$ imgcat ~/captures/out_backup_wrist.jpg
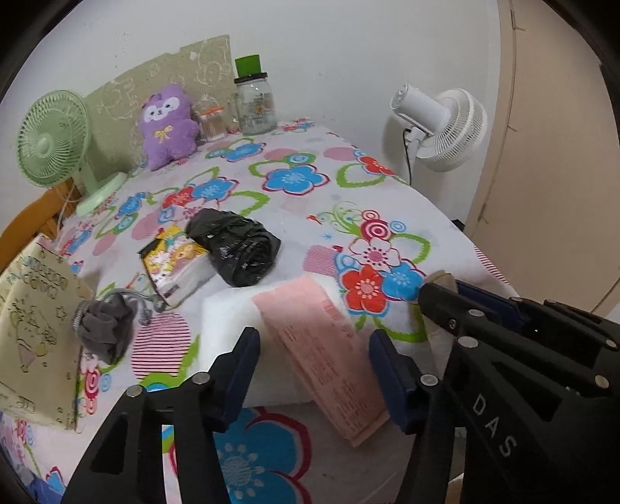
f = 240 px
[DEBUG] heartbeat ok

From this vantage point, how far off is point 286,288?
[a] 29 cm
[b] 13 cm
b
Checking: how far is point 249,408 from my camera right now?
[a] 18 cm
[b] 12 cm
b
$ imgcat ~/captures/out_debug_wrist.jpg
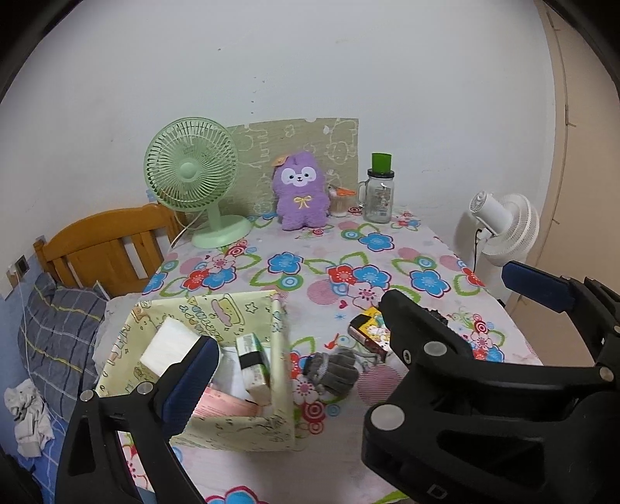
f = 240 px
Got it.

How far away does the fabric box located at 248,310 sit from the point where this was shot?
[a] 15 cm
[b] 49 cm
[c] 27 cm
c
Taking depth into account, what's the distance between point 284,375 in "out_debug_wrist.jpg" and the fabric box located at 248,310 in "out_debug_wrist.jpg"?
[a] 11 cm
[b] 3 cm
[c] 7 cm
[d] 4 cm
a
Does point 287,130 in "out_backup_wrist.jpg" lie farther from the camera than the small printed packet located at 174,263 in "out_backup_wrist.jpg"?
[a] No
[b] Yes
b
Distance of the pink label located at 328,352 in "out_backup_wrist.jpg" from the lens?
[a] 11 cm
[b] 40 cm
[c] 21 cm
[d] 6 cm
a
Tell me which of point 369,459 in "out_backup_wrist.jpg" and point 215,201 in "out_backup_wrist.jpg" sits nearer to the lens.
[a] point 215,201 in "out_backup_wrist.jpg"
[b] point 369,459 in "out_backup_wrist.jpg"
b
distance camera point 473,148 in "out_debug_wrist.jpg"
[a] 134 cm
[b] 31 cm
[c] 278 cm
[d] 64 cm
d
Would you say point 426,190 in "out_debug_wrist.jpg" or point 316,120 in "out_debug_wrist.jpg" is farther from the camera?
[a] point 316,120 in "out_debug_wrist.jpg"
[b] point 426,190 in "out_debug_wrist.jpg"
b
